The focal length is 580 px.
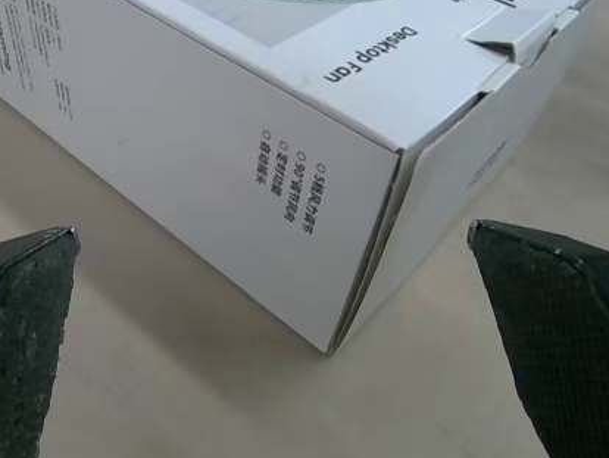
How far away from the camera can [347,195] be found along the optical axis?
13.9 centimetres

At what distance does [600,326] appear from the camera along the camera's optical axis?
73mm

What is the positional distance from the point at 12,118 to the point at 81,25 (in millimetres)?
80

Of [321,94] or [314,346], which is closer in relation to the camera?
[321,94]

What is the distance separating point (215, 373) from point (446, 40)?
11.4 cm

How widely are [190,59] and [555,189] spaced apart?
0.580 ft

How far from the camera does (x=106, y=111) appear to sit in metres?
0.183

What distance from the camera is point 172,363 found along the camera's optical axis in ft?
0.570

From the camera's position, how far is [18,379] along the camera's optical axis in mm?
72

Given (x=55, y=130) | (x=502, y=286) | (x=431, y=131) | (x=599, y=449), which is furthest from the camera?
(x=55, y=130)

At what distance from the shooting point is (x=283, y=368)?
0.592 ft

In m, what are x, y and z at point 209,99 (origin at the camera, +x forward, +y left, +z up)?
(0.151, 0.025, 0.034)

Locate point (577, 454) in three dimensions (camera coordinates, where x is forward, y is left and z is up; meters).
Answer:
(0.077, -0.034, -0.028)

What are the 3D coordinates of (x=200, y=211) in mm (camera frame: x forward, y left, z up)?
(179, 32, 6)

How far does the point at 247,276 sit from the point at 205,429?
0.155 feet

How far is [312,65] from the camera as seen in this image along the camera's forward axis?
136mm

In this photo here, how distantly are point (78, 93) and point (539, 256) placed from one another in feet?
0.516

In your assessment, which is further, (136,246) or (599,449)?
(136,246)

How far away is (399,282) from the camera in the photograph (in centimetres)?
19.8

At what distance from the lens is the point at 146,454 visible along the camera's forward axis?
15.6cm

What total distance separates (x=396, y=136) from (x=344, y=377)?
8.9cm

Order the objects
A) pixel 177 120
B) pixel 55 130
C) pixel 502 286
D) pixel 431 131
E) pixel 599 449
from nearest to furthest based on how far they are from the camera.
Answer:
pixel 599 449 → pixel 502 286 → pixel 431 131 → pixel 177 120 → pixel 55 130
